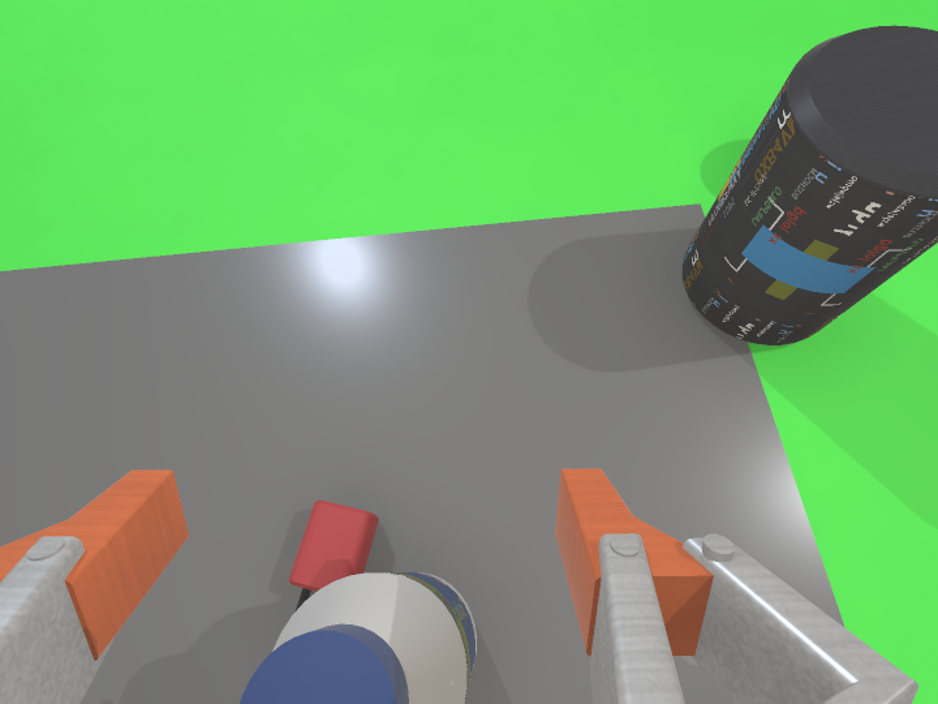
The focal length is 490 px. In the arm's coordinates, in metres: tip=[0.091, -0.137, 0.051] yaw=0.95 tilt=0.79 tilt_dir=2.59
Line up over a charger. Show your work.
Charger: pixel (332, 546)
Spot straight below the gripper: (433, 537)
Offset right in the image ≈ -0.037 m
Offset up in the image ≈ -0.005 m
Image right, in the arm's axes = (cos(yaw), sin(yaw)) = (cos(0.95), sin(0.95)) = (0.582, 0.813)
Image up, in the arm's axes = (-sin(yaw), cos(yaw)) = (-0.813, 0.582)
Move = offset right · image right + offset up · image up = -0.037 · (0.582, 0.813) + (-0.005) · (-0.813, 0.582) = (-0.017, -0.033) m
New position = tip + move = (0.091, -0.137) + (-0.017, -0.033) = (0.074, -0.170) m
Distance to move = √((-0.017)² + (-0.033)²) = 0.037 m
Lined up to begin with (within 0.02 m)? 0.037 ≥ 0.02, so no
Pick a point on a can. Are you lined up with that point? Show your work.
Can: pixel (825, 190)
Spot straight below the gripper: (433, 537)
Offset right in the image ≈ 0.134 m
Offset up in the image ≈ 0.097 m
Image right, in the arm's axes = (cos(yaw), sin(yaw)) = (cos(0.95), sin(0.95)) = (0.582, 0.813)
Image up, in the arm's axes = (-sin(yaw), cos(yaw)) = (-0.813, 0.582)
Move = offset right · image right + offset up · image up = 0.134 · (0.582, 0.813) + 0.097 · (-0.813, 0.582) = (-0.001, 0.165) m
New position = tip + move = (0.091, -0.137) + (-0.001, 0.165) = (0.090, 0.028) m
Distance to move = √((-0.001)² + 0.165²) = 0.165 m
Lined up (within 0.02 m)? 0.165 ≥ 0.02, so no
